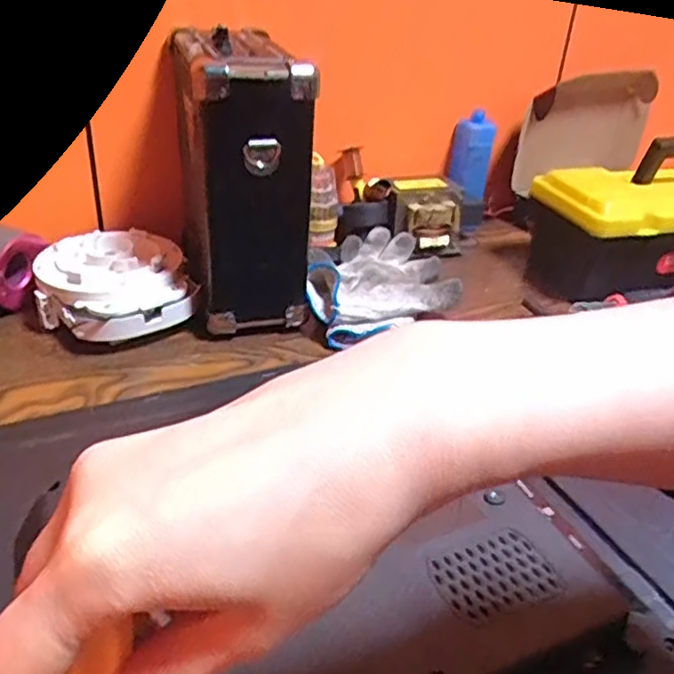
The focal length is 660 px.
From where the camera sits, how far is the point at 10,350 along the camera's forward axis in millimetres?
594

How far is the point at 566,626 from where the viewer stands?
317mm

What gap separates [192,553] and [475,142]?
771 millimetres

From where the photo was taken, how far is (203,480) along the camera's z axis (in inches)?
5.80

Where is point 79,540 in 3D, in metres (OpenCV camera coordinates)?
(-0.055, 0.043, 0.140)

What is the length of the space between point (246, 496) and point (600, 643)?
0.25 metres

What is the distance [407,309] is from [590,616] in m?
0.38

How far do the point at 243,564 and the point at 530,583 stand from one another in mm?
233

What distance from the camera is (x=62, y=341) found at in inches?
23.80

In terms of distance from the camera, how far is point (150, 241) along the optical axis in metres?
0.67

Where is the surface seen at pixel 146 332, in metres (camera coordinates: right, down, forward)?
(-0.173, -0.004, 0.600)

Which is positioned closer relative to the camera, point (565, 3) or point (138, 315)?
point (138, 315)

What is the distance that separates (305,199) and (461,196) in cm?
27.7

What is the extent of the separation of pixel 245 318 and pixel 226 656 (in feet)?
1.58

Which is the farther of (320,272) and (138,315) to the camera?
(320,272)

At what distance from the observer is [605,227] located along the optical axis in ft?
2.15

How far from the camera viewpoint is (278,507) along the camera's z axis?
146mm

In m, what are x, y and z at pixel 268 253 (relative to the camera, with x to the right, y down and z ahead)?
(-0.062, -0.075, 0.598)

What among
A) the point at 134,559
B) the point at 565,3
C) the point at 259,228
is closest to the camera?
the point at 134,559

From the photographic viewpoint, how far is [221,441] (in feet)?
0.51

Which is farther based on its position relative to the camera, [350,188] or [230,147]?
[350,188]

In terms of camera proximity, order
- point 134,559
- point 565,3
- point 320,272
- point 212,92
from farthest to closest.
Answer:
point 565,3
point 320,272
point 212,92
point 134,559

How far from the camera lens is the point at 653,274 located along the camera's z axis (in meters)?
0.74
